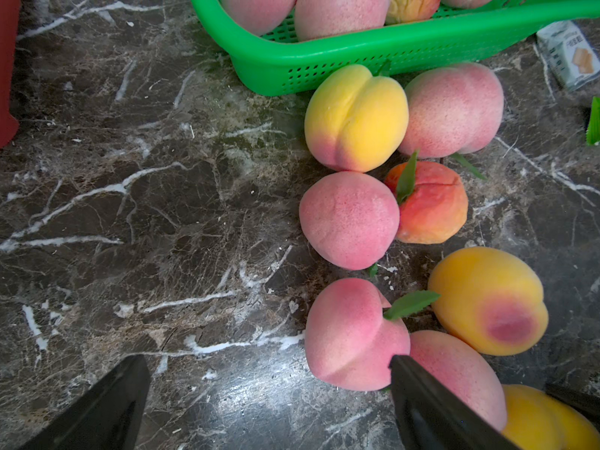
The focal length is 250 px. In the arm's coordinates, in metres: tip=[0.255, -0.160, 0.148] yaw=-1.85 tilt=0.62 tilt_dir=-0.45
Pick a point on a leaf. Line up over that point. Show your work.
Leaf: at (413, 302)
Going straight down, the gripper lands at: (249, 304)
Gap right in the picture ≈ 0.114 m
Gap up in the picture ≈ 0.009 m
Picture right, in the arm's axes = (cos(yaw), sin(yaw)) = (cos(-1.85), sin(-1.85)) = (-0.276, -0.961)
Picture up, in the arm's axes = (-sin(yaw), cos(yaw)) = (0.961, -0.276)
Move = gap right × picture right + gap up × picture up = 0.114 × (-0.276, -0.961) + 0.009 × (0.961, -0.276) = (-0.023, -0.112) m
New position = tip + move = (0.255, -0.160) + (-0.023, -0.112) = (0.232, -0.272) m
Length of the move = √((-0.023)² + (-0.112)²) = 0.114 m
Lined up before moving (within 0.02 m)? 0.114 ≥ 0.02, so no
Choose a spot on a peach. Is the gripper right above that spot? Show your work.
Peach: at (491, 310)
Going straight down, the gripper lands at: (249, 304)
Gap right in the picture ≈ 0.176 m
Gap up in the picture ≈ 0.003 m
Picture right, in the arm's axes = (cos(yaw), sin(yaw)) = (cos(-1.85), sin(-1.85)) = (-0.276, -0.961)
Picture up, in the arm's axes = (-sin(yaw), cos(yaw)) = (0.961, -0.276)
Move = gap right × picture right + gap up × picture up = 0.176 × (-0.276, -0.961) + 0.003 × (0.961, -0.276) = (-0.046, -0.170) m
New position = tip + move = (0.255, -0.160) + (-0.046, -0.170) = (0.209, -0.330) m
Length of the move = √((-0.046)² + (-0.170)²) = 0.176 m
Lined up (within 0.02 m)? 0.176 ≥ 0.02, so no
